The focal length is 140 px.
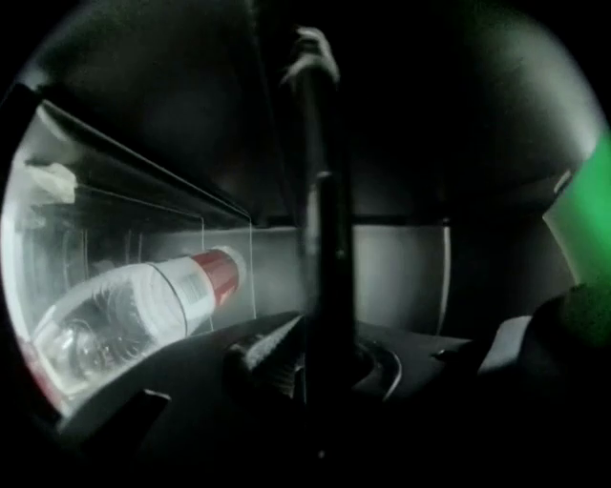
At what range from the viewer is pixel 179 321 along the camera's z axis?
0.068 meters
